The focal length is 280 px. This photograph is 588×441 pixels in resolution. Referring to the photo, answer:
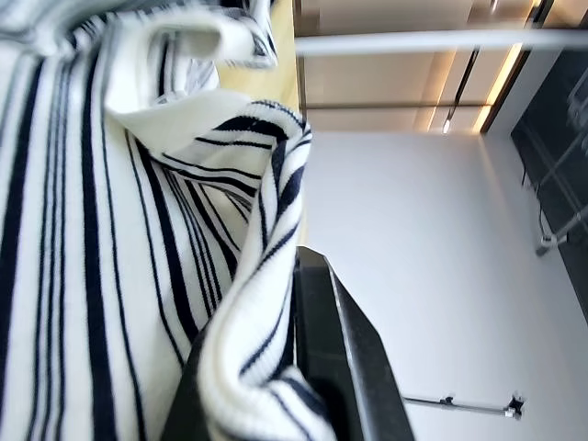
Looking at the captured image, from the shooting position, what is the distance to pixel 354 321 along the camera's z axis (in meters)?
0.06

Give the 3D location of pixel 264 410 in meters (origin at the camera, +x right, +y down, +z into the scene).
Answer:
(-0.006, 0.034, 0.056)

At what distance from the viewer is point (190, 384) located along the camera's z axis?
0.198 feet

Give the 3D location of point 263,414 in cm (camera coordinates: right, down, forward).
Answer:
(-0.6, 3.5, 5.5)

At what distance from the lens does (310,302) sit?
65mm

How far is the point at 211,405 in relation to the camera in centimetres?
5.6

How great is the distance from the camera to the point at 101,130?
0.10m

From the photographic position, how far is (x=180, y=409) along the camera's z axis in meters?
0.06

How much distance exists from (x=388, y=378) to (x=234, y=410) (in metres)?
0.03

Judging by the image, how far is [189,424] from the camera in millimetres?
56

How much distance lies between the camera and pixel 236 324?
6.6 cm

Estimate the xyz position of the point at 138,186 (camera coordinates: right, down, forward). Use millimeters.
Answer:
(-54, -18, 97)

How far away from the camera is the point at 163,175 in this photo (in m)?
0.10
